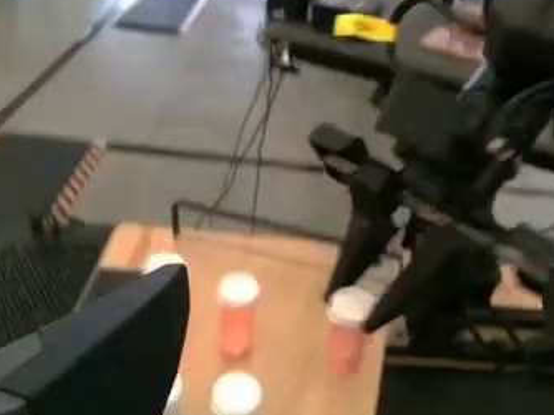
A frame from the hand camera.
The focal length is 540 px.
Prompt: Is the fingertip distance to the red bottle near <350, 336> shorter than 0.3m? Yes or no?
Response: Yes.

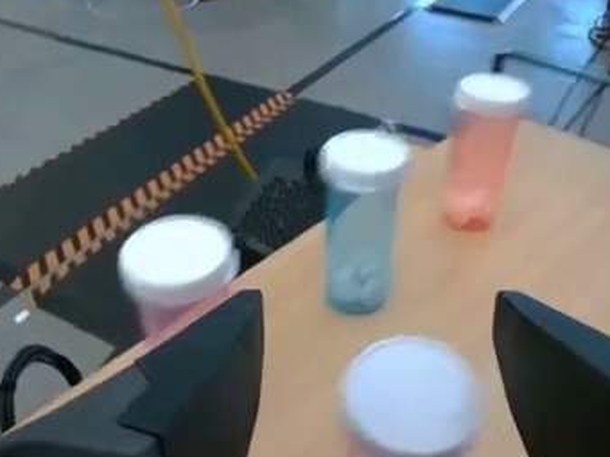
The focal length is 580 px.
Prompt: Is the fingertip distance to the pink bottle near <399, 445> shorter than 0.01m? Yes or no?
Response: No.

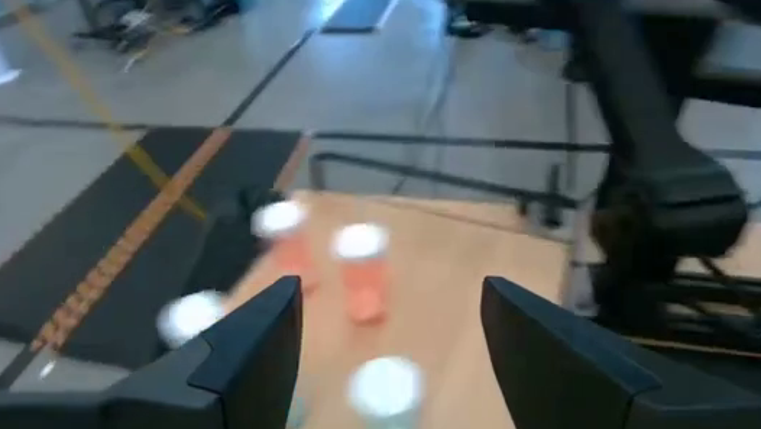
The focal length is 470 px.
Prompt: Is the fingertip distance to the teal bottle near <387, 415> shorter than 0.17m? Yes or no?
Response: Yes.

